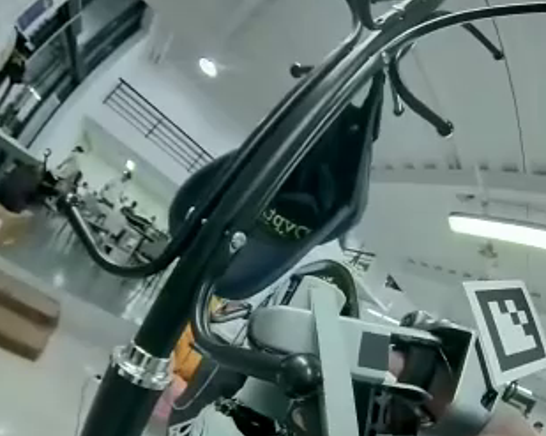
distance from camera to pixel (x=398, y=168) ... 2.59 m.
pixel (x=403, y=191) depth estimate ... 2.79 m.
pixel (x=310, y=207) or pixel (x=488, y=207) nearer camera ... Pixel (x=310, y=207).
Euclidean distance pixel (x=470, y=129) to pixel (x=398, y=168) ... 0.92 m.
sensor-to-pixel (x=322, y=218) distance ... 0.27 m.
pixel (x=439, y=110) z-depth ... 1.80 m.
